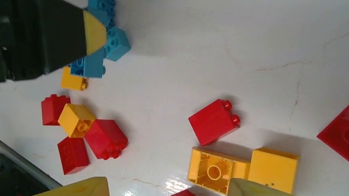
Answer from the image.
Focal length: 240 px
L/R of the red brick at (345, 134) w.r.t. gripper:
right
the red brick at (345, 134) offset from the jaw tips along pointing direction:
6.8 centimeters
